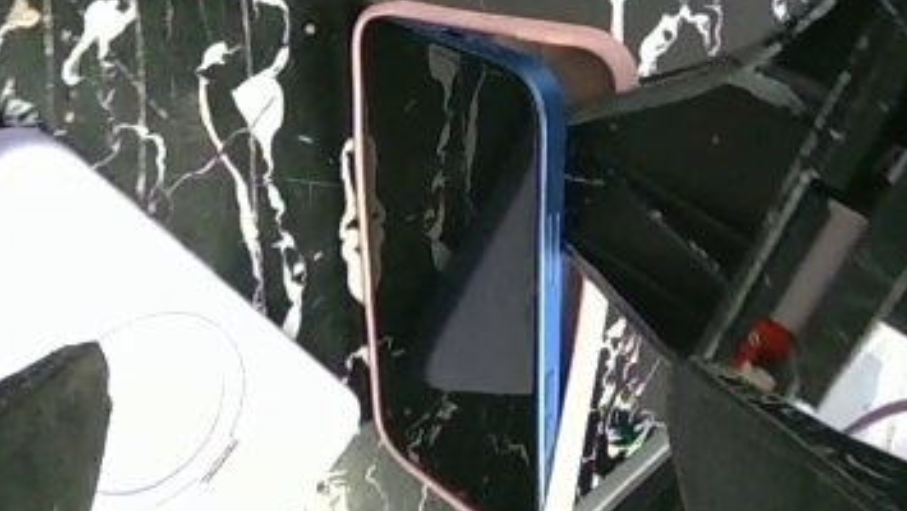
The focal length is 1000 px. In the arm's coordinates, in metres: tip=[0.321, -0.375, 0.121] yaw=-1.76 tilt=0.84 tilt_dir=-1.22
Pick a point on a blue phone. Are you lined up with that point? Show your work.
Blue phone: pixel (461, 108)
Spot straight below the gripper: (79, 173)
Offset right in the picture ≈ 0.083 m
Offset up in the picture ≈ 0.005 m
Picture right, in the arm's axes = (cos(yaw), sin(yaw)) = (cos(-1.76), sin(-1.76)) = (-0.188, -0.982)
Picture up, in the arm's axes = (-sin(yaw), cos(yaw)) = (0.982, -0.188)
Move = offset right * picture right + offset up * picture up = 0.083 * (-0.188, -0.982) + 0.005 * (0.982, -0.188) = (-0.011, -0.082) m
Goal = tip + move = (0.321, -0.375) + (-0.011, -0.082) = (0.310, -0.457) m
Distance to move = sqrt((-0.011)^2 + (-0.082)^2) = 0.083 m
Lined up (within 0.02 m)? 0.083 >= 0.02, so no
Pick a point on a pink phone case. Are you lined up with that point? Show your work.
Pink phone case: pixel (591, 65)
Spot straight below the gripper: (79, 173)
Offset right in the picture ≈ 0.097 m
Offset up in the picture ≈ 0.018 m
Picture right, in the arm's axes = (cos(yaw), sin(yaw)) = (cos(-1.76), sin(-1.76)) = (-0.188, -0.982)
Picture up, in the arm's axes = (-sin(yaw), cos(yaw)) = (0.982, -0.188)
Move = offset right * picture right + offset up * picture up = 0.097 * (-0.188, -0.982) + 0.018 * (0.982, -0.188) = (-0.001, -0.099) m
Goal = tip + move = (0.321, -0.375) + (-0.001, -0.099) = (0.320, -0.474) m
Distance to move = sqrt((-0.001)^2 + (-0.099)^2) = 0.099 m
Lined up (within 0.02 m)? 0.099 >= 0.02, so no
